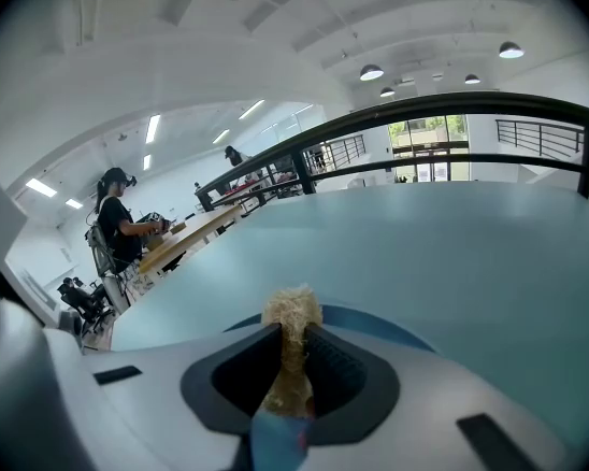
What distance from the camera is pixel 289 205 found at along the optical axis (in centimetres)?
61.3

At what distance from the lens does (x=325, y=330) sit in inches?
3.33

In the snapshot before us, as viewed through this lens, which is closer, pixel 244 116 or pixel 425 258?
pixel 425 258

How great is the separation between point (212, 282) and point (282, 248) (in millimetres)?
171

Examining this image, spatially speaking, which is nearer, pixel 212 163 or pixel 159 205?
pixel 159 205

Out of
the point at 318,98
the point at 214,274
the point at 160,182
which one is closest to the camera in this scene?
the point at 214,274

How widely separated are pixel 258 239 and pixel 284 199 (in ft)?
1.185

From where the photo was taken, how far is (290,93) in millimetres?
2973

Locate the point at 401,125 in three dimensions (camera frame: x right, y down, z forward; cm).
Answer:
(375.2, -390.2, 438.3)

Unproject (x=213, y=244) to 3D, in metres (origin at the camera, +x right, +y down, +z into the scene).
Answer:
(-0.289, 0.031, 0.533)

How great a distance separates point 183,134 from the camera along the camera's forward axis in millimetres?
4008

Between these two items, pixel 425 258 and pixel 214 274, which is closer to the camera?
pixel 425 258

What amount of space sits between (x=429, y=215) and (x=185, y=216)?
626.1 cm

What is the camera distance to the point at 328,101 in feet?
13.406

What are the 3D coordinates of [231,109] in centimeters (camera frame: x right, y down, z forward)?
(-190.3, -386.8, 397.7)

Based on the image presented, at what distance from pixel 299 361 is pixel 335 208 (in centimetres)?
40.2

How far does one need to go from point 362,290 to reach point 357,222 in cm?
18.6

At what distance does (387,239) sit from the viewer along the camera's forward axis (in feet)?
0.804

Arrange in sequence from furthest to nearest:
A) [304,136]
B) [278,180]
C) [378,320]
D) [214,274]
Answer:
[278,180] > [304,136] > [214,274] > [378,320]

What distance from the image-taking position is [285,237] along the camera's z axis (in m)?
0.386

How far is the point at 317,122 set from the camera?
14.385 feet

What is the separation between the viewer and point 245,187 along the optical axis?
243.7 centimetres

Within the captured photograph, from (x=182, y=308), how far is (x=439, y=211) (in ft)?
1.806
